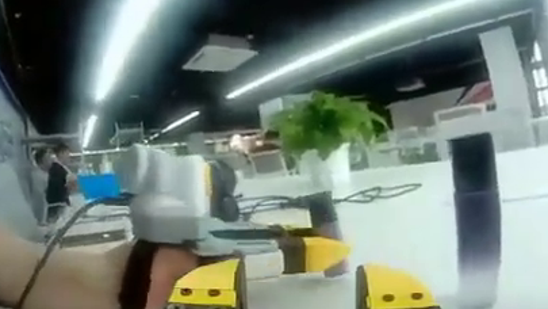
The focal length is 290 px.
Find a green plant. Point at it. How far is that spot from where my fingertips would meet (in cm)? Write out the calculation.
Where the fingertips would meet: at (336, 245), depth ≈ 12.8 cm
Green plant: at (324, 122), depth ≈ 87.9 cm
Forward = object depth - fingertip depth = 87.9 - 12.8 = 75.1 cm
Right of the fingertips ≈ 2.4 cm
Down from the fingertips ≈ -7.4 cm
Distance = √(forward² + right² + down²) = √(75.1² + 2.4² + (-7.4)²) = 75.5 cm
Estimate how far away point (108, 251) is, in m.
0.18
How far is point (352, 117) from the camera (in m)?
0.89
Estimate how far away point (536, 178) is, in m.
0.41
